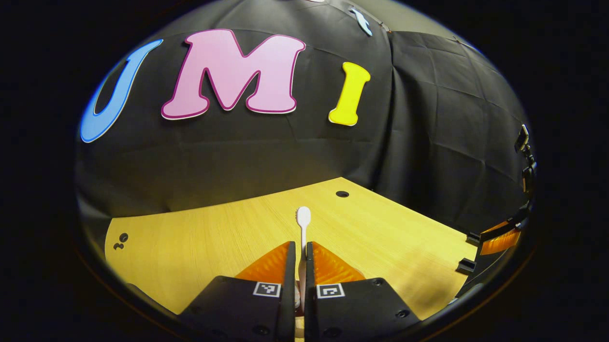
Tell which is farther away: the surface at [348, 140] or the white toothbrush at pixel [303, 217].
It would be the surface at [348, 140].
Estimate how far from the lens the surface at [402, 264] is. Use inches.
Close to 9.4 inches.
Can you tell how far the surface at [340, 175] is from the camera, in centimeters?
Close to 69.4 centimeters.
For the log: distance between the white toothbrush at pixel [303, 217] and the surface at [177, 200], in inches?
It comes to 17.1 inches.
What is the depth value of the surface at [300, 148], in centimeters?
I'd estimate 51.2 centimeters.
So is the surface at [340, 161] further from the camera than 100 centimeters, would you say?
No
